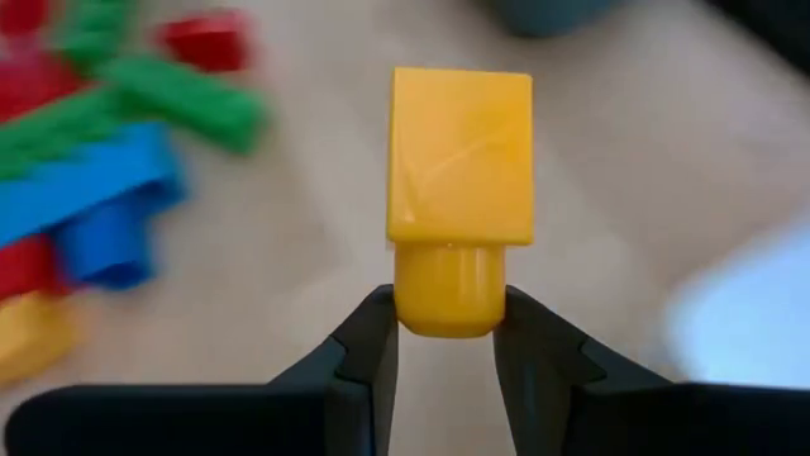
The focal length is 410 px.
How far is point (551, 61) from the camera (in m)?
0.291
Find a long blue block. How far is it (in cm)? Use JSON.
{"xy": [124, 165], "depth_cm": 27.0}
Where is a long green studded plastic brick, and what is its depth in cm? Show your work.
Location: (165, 89)
Edge pixels: (172, 121), (192, 70)
Apparent size = sqrt((192 - 172)**2 + (121 - 70)**2) = 55 px
True size ~ 3.9 cm
Distance from the camera = focal length * true size / apparent size = 410 * 3.9 / 55 = 29.1 cm
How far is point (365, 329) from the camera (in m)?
0.078
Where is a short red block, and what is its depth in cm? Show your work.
Location: (204, 39)
Edge pixels: (161, 43), (246, 39)
Apparent size = sqrt((246 - 161)**2 + (43 - 39)**2) = 85 px
True size ~ 6.5 cm
Distance from the camera = focal length * true size / apparent size = 410 * 6.5 / 85 = 31.4 cm
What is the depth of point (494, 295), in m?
0.091
